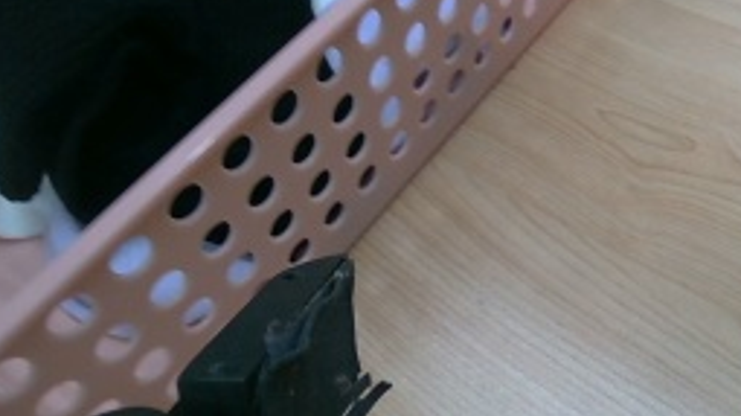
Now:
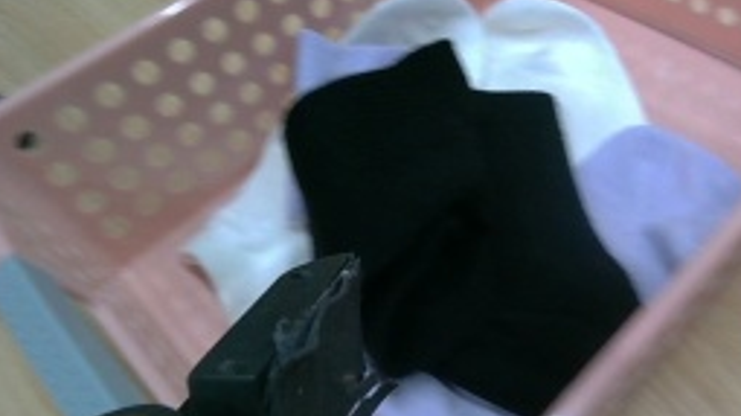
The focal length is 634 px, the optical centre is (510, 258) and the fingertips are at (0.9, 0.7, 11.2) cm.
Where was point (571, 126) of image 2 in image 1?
out of view
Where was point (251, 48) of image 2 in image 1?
out of view
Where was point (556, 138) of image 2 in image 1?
out of view
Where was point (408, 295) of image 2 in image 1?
[89, 129]
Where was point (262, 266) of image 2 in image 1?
out of view
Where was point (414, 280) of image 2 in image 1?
[94, 112]
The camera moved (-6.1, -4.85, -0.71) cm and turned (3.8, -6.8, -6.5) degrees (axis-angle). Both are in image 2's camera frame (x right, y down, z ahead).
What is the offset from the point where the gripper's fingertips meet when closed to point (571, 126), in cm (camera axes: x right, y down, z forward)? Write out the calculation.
In image 1: out of view, so can't triangulate
Estimated depth: about 28.2 cm
Right of the camera = (x - centre x) * depth / focal length = (571 - 510) * 28.2 / 634 = 2.7 cm
Down from the camera = (y - centre y) * depth / focal length = (126 - 258) * 28.2 / 634 = -5.9 cm
From the fingertips = (right, down, depth) - fingertips = (2.7, -5.9, 28.2) - (0.9, 0.7, 11.2) = (1.8, -6.6, 17.0) cm
Between the fingers? no
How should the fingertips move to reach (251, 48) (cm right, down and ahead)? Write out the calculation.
In image 1: out of view, so can't triangulate
Estimated depth: about 25.5 cm
Right of the camera = (x - centre x) * depth / focal length = (251 - 510) * 25.5 / 634 = -10.4 cm
Down from the camera = (y - centre y) * depth / focal length = (48 - 258) * 25.5 / 634 = -8.4 cm
From the fingertips = (right, down, depth) - fingertips = (-10.4, -8.4, 25.5) - (0.9, 0.7, 11.2) = (-11.3, -9.1, 14.3) cm
Between the fingers? no
